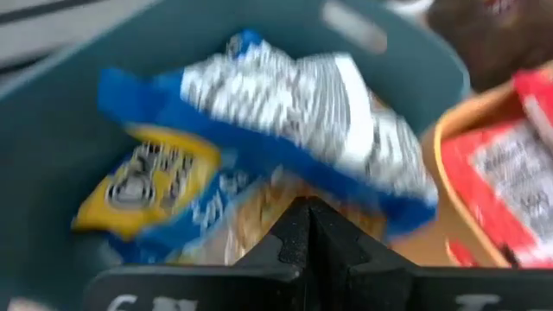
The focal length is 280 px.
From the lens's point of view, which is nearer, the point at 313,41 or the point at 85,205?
the point at 85,205

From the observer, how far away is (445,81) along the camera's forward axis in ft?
0.51

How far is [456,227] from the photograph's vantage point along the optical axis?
0.12m

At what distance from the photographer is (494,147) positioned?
0.502 feet

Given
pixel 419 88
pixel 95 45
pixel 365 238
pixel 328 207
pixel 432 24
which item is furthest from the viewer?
pixel 432 24

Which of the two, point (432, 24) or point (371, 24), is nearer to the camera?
point (371, 24)

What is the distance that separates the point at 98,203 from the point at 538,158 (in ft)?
0.74

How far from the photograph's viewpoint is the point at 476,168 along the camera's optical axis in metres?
0.15

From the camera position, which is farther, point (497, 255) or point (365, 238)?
point (497, 255)

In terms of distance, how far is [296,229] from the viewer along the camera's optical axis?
7.6 centimetres

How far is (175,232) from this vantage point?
0.13 metres

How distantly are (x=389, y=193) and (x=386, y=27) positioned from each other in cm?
11.7

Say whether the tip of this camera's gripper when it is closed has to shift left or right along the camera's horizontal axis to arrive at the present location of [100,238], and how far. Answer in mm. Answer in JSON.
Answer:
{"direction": "left", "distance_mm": 101}

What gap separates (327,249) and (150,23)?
5.26 inches

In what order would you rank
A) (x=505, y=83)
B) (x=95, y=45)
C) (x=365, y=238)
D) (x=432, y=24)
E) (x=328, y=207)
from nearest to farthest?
1. (x=365, y=238)
2. (x=328, y=207)
3. (x=95, y=45)
4. (x=505, y=83)
5. (x=432, y=24)

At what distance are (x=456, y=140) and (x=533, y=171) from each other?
0.125 feet

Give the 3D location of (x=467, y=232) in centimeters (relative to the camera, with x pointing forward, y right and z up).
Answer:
(11.5, 7.9, -3.1)

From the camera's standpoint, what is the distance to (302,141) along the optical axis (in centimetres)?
9.2

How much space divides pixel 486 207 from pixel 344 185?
0.11 m

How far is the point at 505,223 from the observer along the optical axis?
15.0 centimetres

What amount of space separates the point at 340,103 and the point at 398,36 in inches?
3.66

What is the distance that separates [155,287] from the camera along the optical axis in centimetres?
3.6

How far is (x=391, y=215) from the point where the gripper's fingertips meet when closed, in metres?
0.03

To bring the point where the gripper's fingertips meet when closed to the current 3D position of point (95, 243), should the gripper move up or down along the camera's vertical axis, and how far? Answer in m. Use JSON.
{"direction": "down", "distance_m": 0.024}

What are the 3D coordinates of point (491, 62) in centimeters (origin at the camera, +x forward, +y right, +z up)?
(24.5, 18.8, 8.5)

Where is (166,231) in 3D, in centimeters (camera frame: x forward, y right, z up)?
(12.7, -5.1, -3.3)

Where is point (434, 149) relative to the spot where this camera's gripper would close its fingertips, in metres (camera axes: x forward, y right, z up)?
(0.017, 0.060, 0.023)
